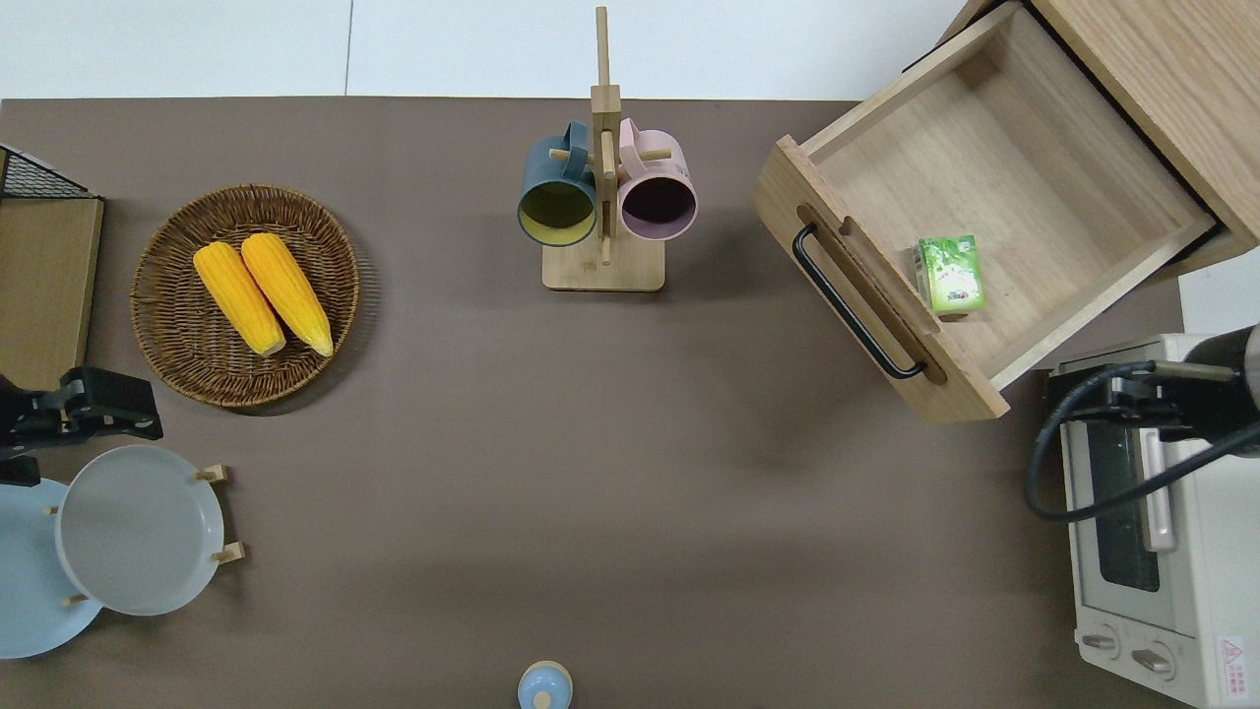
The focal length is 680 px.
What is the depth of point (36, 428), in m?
0.432
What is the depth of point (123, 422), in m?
0.475
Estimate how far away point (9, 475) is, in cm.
48.7
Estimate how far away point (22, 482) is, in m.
0.496
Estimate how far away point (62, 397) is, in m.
0.427
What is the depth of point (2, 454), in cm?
44.4
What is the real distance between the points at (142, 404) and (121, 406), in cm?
2.5
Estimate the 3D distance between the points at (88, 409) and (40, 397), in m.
0.029
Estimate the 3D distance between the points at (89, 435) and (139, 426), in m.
0.041
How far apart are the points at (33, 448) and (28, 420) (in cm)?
2.7
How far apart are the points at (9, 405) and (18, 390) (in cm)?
1.4
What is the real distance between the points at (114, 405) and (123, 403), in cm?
0.8
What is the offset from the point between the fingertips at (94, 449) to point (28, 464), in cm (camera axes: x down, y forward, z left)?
0.9, -1.1, 4.1
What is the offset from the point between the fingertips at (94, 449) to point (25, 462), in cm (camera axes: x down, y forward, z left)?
0.8, -1.3, 4.2
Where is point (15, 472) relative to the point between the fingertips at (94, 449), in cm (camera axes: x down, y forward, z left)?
1.3, -2.5, 3.8
